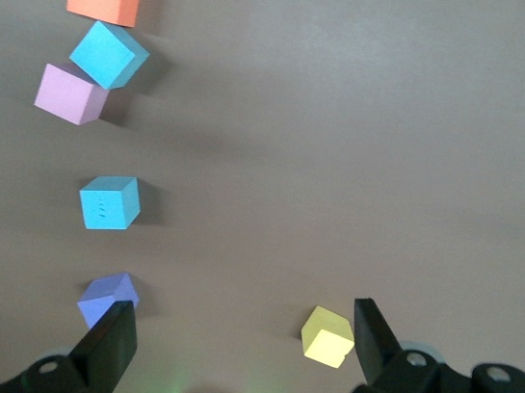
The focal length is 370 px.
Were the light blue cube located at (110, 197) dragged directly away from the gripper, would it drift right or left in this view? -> left
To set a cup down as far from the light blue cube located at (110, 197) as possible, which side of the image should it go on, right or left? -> right
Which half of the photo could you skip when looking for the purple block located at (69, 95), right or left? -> right
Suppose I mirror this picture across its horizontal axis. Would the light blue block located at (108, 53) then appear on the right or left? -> left
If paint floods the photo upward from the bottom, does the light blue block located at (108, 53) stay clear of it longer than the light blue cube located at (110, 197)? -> yes
